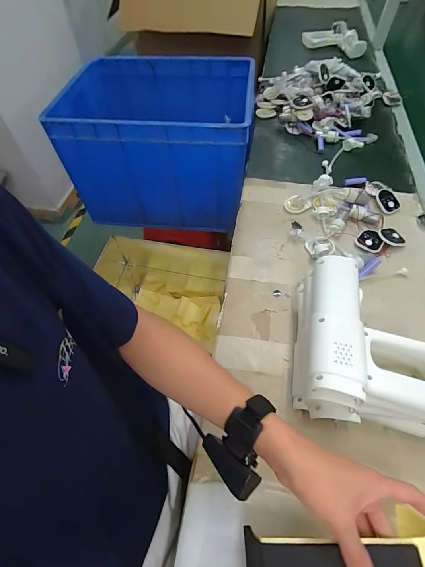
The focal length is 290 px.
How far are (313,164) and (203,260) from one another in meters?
0.599

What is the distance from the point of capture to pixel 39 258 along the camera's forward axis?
0.245 meters

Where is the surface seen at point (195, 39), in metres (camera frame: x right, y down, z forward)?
(-0.065, -0.966, 1.155)

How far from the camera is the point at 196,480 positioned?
37.9 centimetres

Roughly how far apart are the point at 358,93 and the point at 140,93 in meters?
0.676

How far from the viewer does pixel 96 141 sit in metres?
0.750

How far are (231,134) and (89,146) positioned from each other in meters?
0.375

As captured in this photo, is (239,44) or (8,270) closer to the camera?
(8,270)

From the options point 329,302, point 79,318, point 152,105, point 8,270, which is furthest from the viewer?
point 152,105

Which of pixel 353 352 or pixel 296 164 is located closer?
pixel 353 352

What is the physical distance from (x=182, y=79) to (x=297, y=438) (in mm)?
1036

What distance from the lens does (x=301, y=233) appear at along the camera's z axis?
0.594m

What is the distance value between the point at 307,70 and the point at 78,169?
71.5cm

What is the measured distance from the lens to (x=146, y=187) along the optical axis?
87.7cm

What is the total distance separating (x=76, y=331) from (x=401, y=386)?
0.368m

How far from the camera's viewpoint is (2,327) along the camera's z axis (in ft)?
0.663

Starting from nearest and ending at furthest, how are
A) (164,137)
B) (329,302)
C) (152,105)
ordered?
(329,302) < (164,137) < (152,105)

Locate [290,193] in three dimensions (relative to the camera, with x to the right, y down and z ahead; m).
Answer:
(0.180, -0.209, 0.676)

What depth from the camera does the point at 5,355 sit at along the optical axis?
197 mm

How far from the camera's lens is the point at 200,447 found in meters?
0.390

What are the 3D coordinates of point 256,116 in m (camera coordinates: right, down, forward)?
(0.129, -0.491, 0.858)

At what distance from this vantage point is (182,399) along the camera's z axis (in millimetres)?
355

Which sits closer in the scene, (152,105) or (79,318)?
(79,318)
